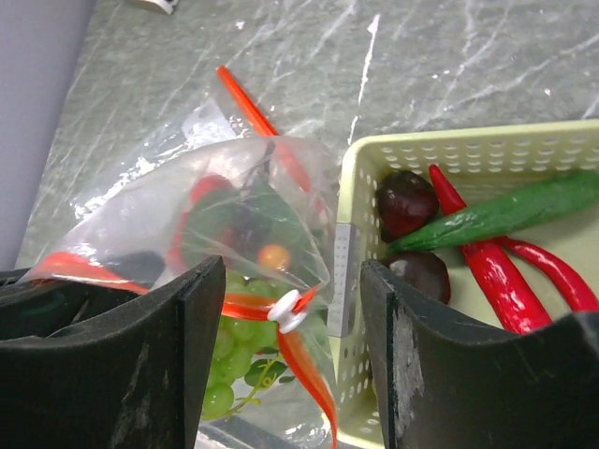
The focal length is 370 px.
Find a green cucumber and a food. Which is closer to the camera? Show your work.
Green cucumber: pixel (544, 201), depth: about 25.3 cm
Food: pixel (406, 200), depth: about 27.9 cm
Compare the depths: 25.3 < 27.9
Closer: green cucumber
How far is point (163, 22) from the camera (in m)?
0.521
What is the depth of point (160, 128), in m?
0.482
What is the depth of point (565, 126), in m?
0.216
